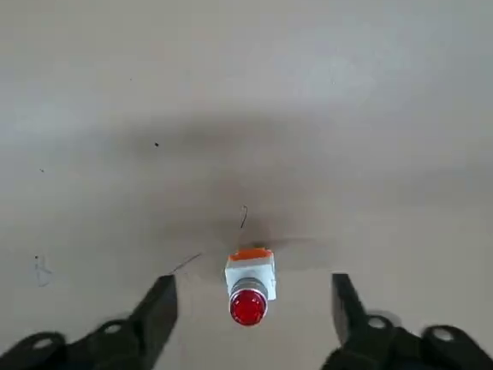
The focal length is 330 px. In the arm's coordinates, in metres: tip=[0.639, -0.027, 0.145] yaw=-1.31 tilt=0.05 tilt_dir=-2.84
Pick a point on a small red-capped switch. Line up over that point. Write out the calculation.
Small red-capped switch: at (248, 286)
Spot straight below the gripper: (265, 201)
Offset right in the picture ≈ -0.010 m
Offset up in the picture ≈ -0.043 m
Picture right, in the arm's axes = (cos(yaw), sin(yaw)) = (cos(-1.31), sin(-1.31)) = (0.258, -0.966)
Picture up, in the arm's axes = (-sin(yaw), cos(yaw)) = (0.966, 0.258)
Move = offset right × picture right + offset up × picture up = -0.010 × (0.258, -0.966) + (-0.043) × (0.966, 0.258) = (-0.044, -0.001) m
Goal = tip + move = (0.639, -0.027) + (-0.044, -0.001) = (0.595, -0.028) m
Length of the move = √((-0.044)² + (-0.001)²) = 0.044 m
Lined up already (within 0.02 m)? 0.044 ≥ 0.02, so no
